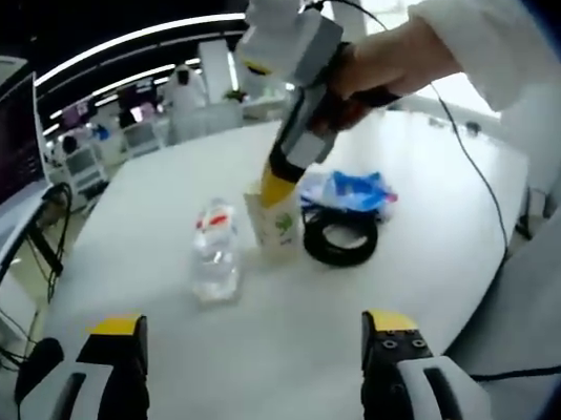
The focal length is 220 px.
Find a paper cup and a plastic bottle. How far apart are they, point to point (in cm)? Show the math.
Paper cup: at (275, 223), depth ≈ 24.2 cm
Plastic bottle: at (215, 259), depth ≈ 25.1 cm
Difference across the image ≈ 7.9 cm
Depth difference = 25.1 - 24.2 = 0.9 cm
Total distance = √(difference across the image² + depth difference²) = √(7.9² + 0.9²) = 8.0 cm
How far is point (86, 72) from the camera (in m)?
3.12
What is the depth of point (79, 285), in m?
0.28
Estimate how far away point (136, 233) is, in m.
0.38
